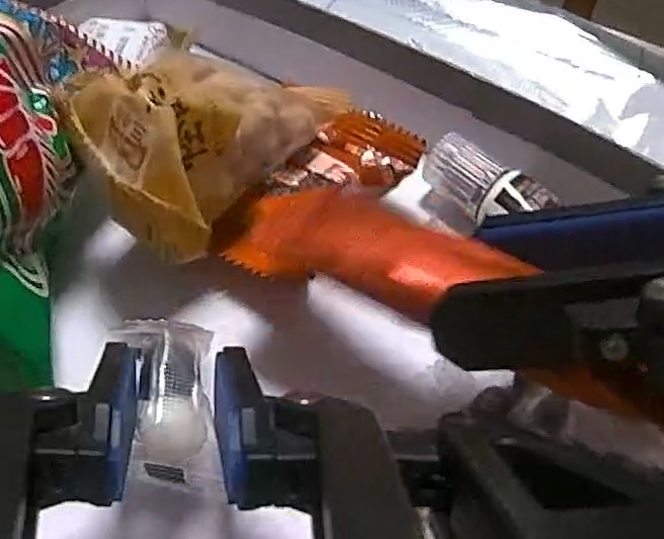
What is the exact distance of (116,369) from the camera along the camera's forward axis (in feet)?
0.434

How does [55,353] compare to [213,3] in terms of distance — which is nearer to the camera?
[55,353]

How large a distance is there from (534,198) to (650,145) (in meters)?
0.075

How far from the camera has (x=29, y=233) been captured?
0.178 m

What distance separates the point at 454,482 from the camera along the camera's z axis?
0.096 meters

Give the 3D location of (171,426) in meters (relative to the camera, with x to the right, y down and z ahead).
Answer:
(-0.029, 0.030, 0.138)

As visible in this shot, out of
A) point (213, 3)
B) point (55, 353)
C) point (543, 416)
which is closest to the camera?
point (543, 416)

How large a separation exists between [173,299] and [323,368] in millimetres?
48

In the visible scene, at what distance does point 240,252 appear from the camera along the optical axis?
0.208 m

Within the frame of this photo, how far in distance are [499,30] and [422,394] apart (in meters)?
0.168

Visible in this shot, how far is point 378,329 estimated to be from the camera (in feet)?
0.700

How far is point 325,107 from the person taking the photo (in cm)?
22.0

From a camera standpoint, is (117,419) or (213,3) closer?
(117,419)

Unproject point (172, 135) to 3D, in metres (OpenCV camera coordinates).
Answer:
(-0.037, -0.032, 0.172)

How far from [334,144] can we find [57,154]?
3.27 inches

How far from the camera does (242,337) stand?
207 mm

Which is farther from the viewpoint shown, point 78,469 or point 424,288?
point 424,288

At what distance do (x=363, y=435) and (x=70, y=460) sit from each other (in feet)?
0.141

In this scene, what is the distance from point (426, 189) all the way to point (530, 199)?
38 millimetres

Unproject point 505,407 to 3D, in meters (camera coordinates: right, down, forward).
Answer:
(0.044, 0.034, 0.181)

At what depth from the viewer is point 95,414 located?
116mm

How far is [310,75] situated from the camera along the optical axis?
0.896ft

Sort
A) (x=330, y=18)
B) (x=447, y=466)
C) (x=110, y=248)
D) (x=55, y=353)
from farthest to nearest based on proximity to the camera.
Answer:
1. (x=330, y=18)
2. (x=110, y=248)
3. (x=55, y=353)
4. (x=447, y=466)
